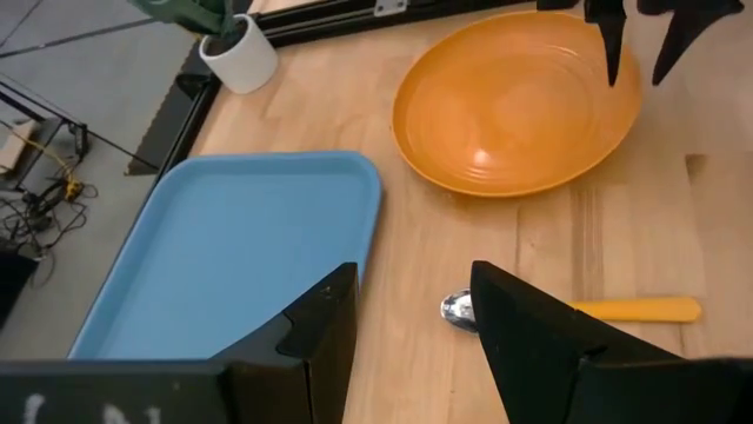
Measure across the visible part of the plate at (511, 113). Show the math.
True size ≈ 24.6 cm
Edge pixels: (394, 104), (639, 104)
Apparent size = 639 - 394 = 245 px
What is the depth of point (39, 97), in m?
3.045
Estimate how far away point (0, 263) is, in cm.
209.3
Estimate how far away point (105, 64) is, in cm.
290.3
